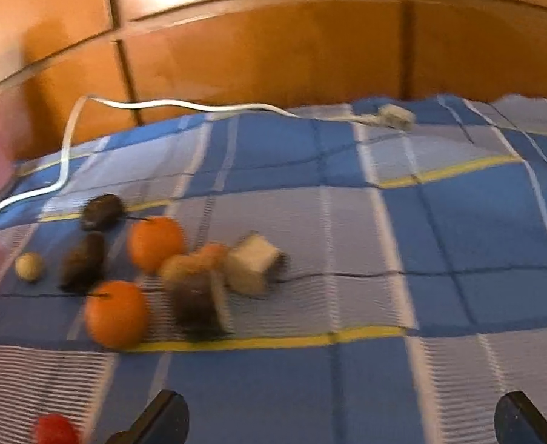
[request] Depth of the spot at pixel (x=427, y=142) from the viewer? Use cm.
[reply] ~30.2cm.
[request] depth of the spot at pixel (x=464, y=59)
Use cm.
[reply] ~44.0cm.
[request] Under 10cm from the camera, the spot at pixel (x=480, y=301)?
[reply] No.
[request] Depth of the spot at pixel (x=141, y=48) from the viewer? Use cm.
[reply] ~47.7cm.
